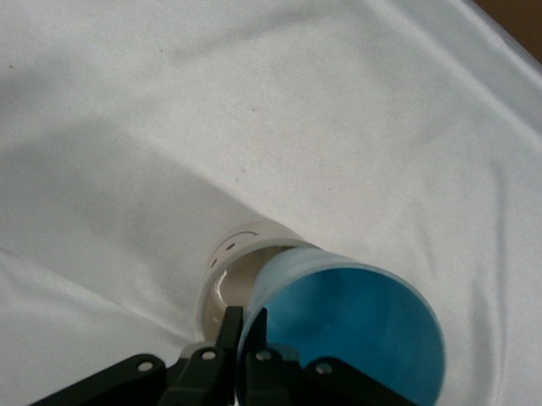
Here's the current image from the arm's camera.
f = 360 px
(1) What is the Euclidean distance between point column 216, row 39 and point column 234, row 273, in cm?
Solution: 16.9 cm
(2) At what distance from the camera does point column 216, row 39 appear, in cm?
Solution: 26.3 cm
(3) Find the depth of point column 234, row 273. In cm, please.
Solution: 24.8 cm
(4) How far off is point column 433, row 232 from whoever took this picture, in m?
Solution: 0.307 m
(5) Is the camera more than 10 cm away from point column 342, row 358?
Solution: yes
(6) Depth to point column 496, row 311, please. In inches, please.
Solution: 12.8 in
